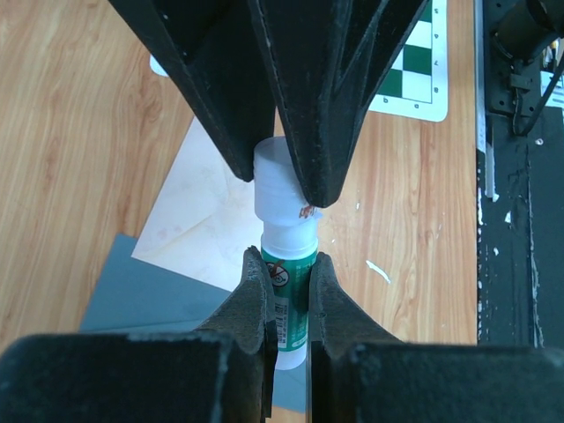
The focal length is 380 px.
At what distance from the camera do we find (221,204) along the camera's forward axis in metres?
0.38

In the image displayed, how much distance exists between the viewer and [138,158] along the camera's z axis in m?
0.38

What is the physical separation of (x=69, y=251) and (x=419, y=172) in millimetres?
361

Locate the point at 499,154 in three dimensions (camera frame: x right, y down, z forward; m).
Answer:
(0.255, -0.067, 0.435)

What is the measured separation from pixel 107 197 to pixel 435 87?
380mm

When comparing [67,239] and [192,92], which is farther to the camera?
[67,239]

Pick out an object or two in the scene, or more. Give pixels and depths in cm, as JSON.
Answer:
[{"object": "glue stick", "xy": [288, 238], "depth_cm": 11.6}]

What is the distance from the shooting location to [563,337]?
1.284 ft

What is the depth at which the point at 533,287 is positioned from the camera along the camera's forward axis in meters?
0.40

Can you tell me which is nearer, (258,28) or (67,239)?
(258,28)

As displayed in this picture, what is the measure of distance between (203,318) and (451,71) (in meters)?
0.40

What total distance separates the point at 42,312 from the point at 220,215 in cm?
17.6

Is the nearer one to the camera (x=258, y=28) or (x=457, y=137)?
(x=258, y=28)

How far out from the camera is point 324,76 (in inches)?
2.67

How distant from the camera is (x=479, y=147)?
434 mm

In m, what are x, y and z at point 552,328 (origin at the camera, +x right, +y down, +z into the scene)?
(0.291, 0.126, 0.392)

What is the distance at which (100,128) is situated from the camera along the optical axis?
38.4cm

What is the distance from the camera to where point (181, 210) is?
37.3 centimetres
